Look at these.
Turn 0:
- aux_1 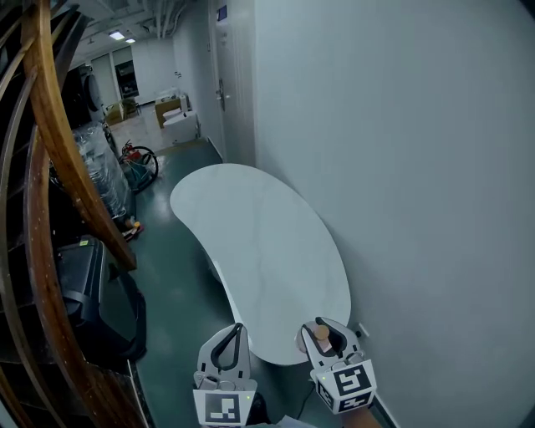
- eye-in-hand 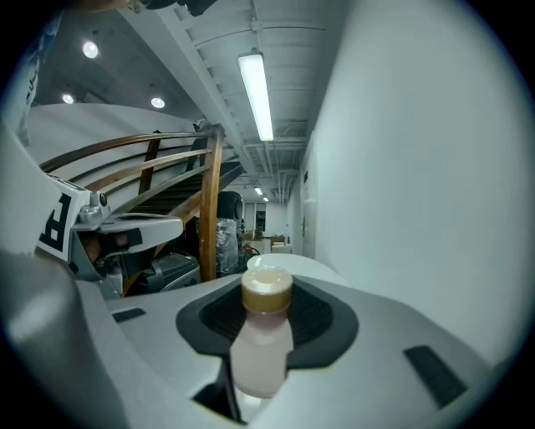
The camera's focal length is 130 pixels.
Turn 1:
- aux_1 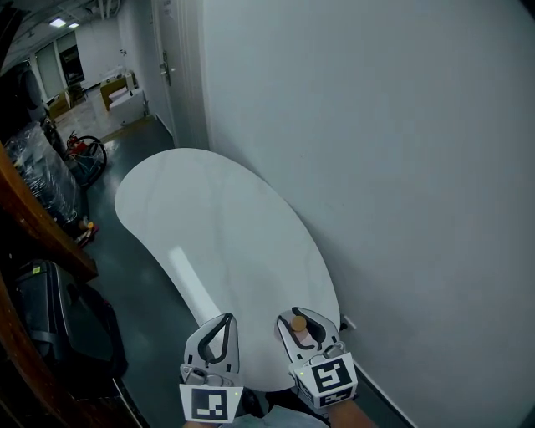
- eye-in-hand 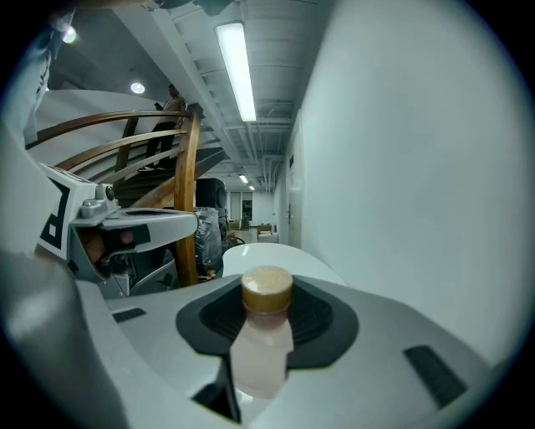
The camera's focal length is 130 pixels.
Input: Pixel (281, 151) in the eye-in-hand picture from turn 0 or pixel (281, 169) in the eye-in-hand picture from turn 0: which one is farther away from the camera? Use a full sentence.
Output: Looking at pixel (281, 151) in the eye-in-hand picture from turn 0 and pixel (281, 169) in the eye-in-hand picture from turn 0, the one further back is pixel (281, 169) in the eye-in-hand picture from turn 0.
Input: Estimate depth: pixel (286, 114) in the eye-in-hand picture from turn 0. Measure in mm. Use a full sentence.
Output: The depth at pixel (286, 114) in the eye-in-hand picture from turn 0 is 1177 millimeters.
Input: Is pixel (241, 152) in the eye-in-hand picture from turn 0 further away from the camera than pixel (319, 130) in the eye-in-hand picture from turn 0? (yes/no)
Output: Yes.
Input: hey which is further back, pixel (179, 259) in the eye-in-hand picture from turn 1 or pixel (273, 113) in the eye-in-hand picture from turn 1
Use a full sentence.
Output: Of pixel (179, 259) in the eye-in-hand picture from turn 1 and pixel (273, 113) in the eye-in-hand picture from turn 1, the camera is farther from pixel (273, 113) in the eye-in-hand picture from turn 1.
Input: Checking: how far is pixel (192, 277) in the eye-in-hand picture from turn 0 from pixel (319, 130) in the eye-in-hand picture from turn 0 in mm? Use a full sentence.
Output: Taking depth into account, pixel (192, 277) in the eye-in-hand picture from turn 0 and pixel (319, 130) in the eye-in-hand picture from turn 0 are 1508 millimeters apart.
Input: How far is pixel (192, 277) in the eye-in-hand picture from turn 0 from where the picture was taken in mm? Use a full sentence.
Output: The camera sees pixel (192, 277) in the eye-in-hand picture from turn 0 at a depth of 736 millimeters.
